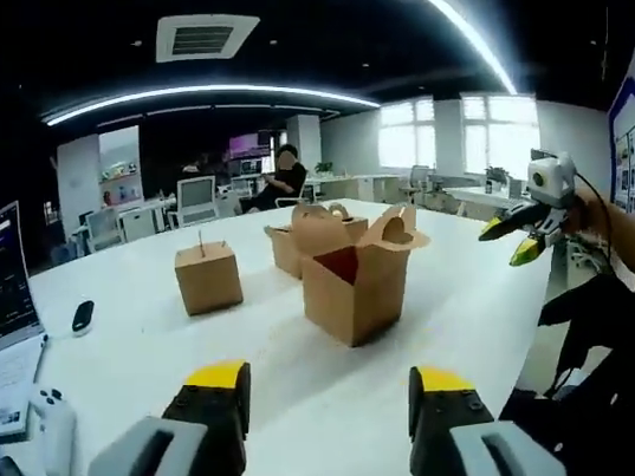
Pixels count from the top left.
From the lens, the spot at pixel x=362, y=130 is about 565.7 centimetres away.
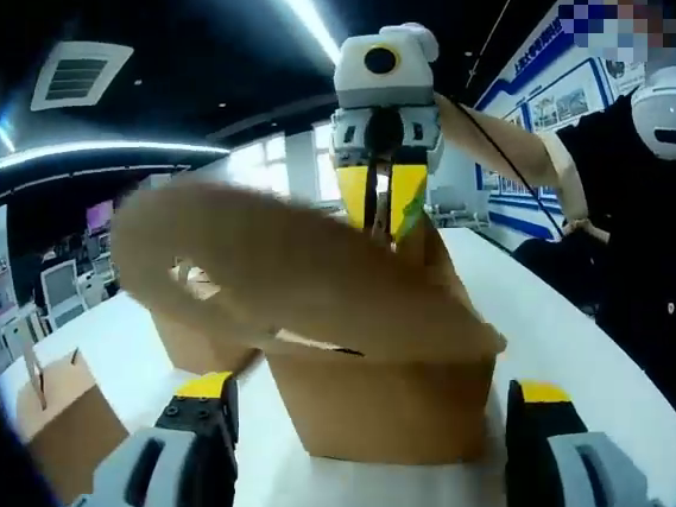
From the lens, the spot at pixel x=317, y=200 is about 468.8 centimetres away.
